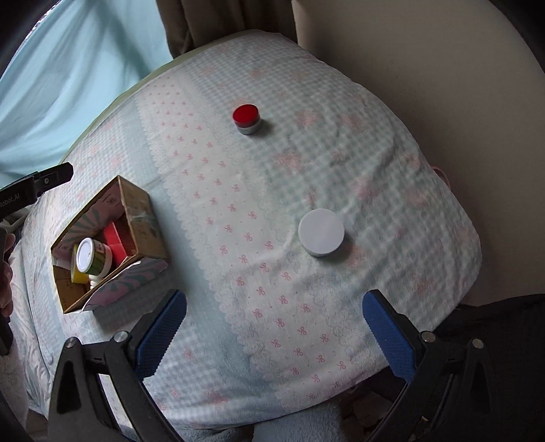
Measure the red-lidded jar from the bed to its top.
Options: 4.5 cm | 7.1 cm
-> 4.5 cm
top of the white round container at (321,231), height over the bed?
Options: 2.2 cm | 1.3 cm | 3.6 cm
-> 3.6 cm
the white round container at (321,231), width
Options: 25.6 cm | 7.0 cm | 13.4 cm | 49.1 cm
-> 7.0 cm
